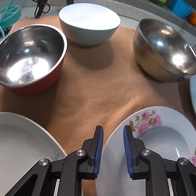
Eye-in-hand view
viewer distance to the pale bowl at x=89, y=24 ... 161mm.
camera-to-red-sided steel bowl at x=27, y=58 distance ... 164mm.
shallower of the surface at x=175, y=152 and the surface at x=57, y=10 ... The surface at x=175, y=152.
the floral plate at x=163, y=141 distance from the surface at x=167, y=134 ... 14mm.
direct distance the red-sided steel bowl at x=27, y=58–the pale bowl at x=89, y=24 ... 109mm.
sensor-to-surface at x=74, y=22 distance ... 156mm.
